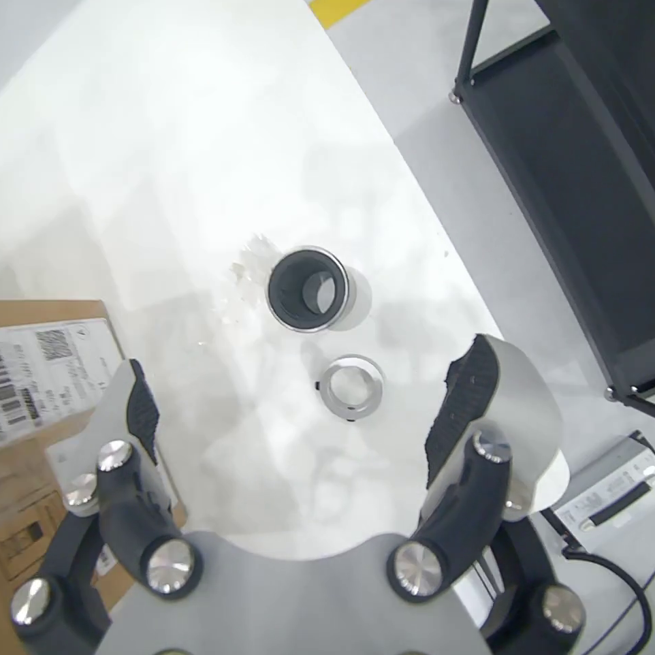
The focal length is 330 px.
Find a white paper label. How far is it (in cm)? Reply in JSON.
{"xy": [19, 379], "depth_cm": 21.5}
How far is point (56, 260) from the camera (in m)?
0.32
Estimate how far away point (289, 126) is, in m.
0.25
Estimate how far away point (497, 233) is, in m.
0.72
